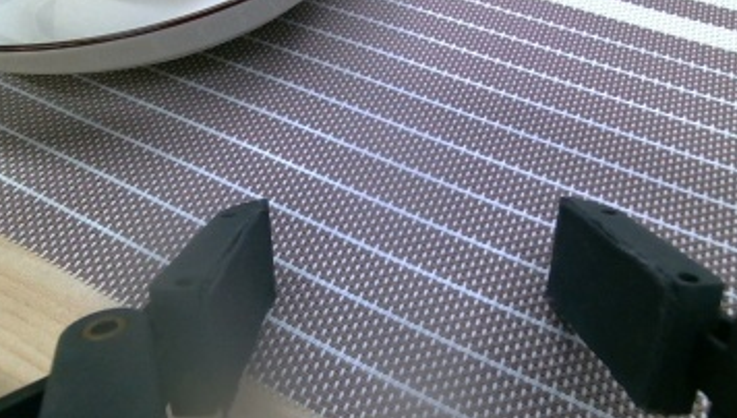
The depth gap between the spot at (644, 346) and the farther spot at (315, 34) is 8 centimeters.
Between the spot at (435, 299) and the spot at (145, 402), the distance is 7 centimeters.
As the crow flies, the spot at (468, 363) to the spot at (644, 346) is 4 centimeters.
